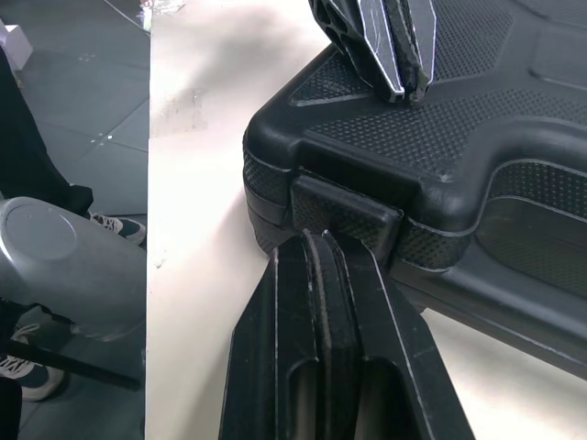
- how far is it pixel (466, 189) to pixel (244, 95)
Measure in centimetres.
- 18.3 cm.
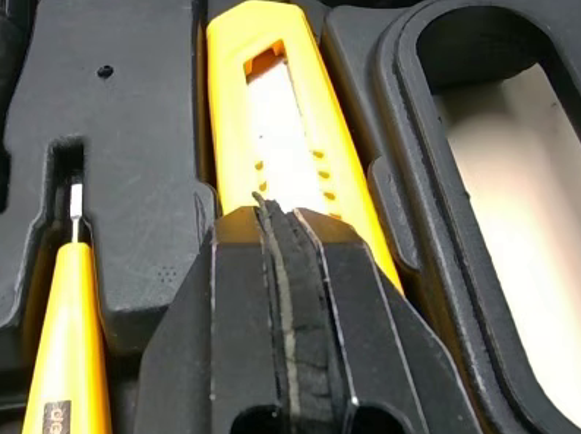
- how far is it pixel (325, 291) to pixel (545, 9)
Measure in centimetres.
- 8.3 cm.
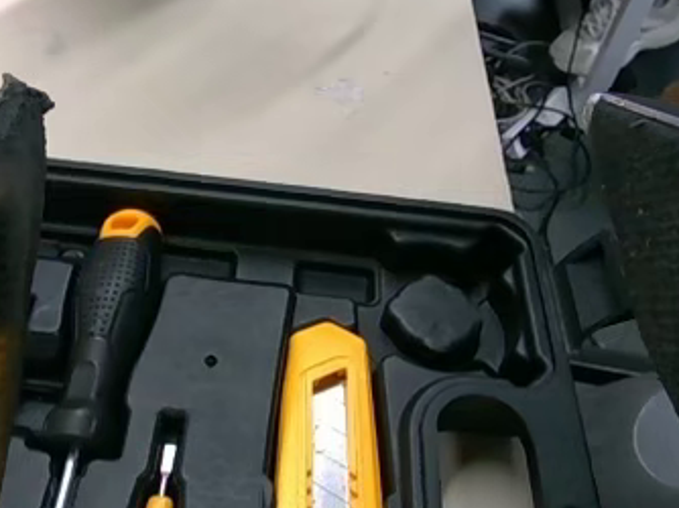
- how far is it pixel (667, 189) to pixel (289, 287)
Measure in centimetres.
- 17.2 cm.
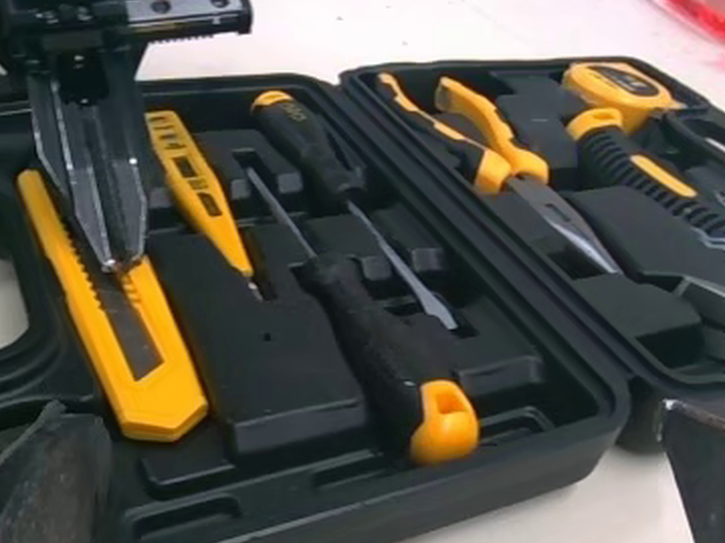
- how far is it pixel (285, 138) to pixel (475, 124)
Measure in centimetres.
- 9.5 cm.
